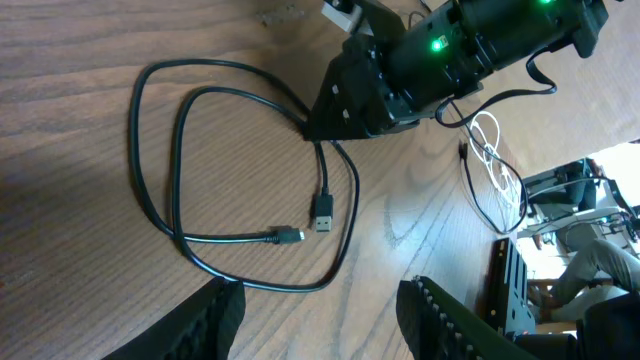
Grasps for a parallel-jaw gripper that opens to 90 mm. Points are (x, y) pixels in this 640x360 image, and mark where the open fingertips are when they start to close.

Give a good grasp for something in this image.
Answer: [[286, 220], [293, 253]]

